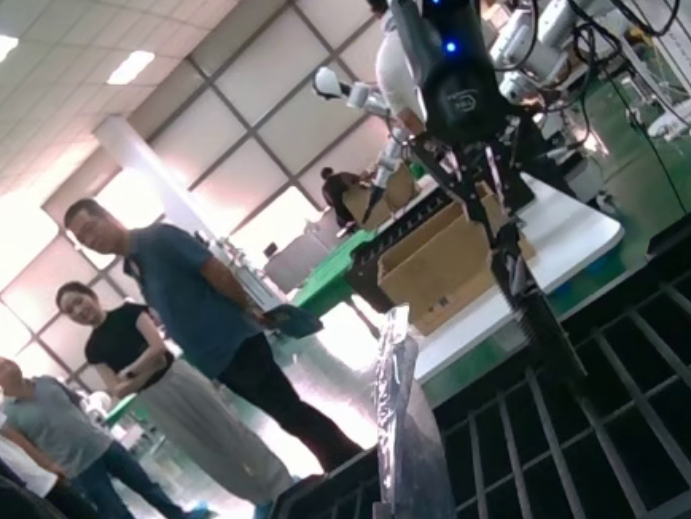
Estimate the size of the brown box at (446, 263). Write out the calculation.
Real size ≈ 23.0 cm
Edge pixels: (396, 302), (485, 235)
Size in pixels = √((485 − 396)² + (302 − 235)²) = 111 px
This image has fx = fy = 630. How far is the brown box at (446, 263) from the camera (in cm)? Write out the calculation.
Distance = focal length × real size / size in pixels = 630 × 23.0 / 111 = 130.5 cm
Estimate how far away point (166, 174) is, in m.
6.66
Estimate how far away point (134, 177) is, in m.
6.63
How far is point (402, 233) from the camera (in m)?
1.86
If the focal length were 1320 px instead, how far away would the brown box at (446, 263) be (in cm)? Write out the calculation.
Distance = focal length × real size / size in pixels = 1320 × 23.0 / 111 = 273.5 cm
